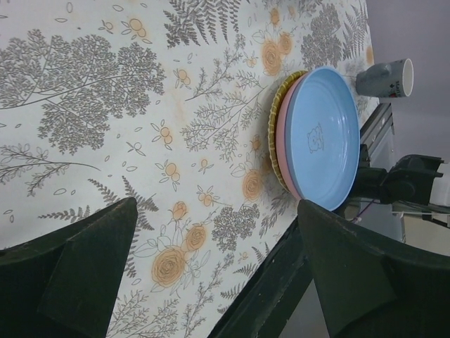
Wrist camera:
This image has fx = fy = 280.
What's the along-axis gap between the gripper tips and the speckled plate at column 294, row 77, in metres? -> Roughly 0.246 metres ahead of the tips.
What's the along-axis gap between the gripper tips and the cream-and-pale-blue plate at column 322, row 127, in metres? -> Roughly 0.233 metres ahead of the tips.
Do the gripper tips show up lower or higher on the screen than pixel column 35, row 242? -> In the image, the gripper tips appear higher than pixel column 35, row 242.
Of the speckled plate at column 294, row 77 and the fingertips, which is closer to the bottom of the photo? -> The fingertips are closer to the bottom edge than the speckled plate at column 294, row 77.
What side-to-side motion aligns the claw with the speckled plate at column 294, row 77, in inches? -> It comes to 3.9 inches right.
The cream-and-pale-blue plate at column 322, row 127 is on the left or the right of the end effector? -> right
